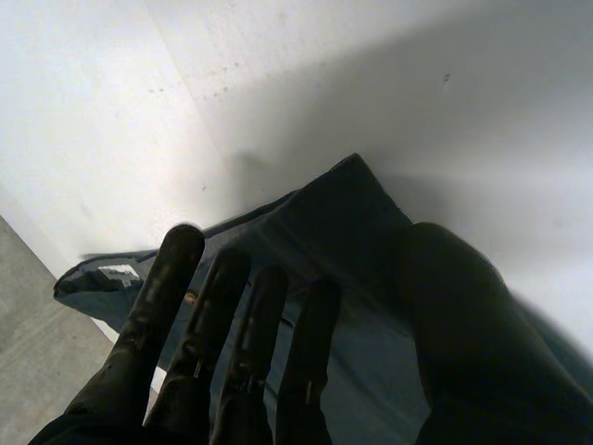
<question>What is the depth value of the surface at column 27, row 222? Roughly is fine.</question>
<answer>491 mm</answer>
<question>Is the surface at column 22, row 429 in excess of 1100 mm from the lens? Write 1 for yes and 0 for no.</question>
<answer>0</answer>
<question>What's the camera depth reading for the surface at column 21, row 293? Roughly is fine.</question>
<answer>558 mm</answer>
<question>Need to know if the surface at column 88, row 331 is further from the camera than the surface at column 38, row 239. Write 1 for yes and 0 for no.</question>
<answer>1</answer>
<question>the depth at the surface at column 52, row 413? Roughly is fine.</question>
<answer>596 mm</answer>
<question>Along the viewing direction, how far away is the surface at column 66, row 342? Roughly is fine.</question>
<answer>610 mm</answer>
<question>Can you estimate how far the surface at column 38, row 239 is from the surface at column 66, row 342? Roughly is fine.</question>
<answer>202 mm</answer>
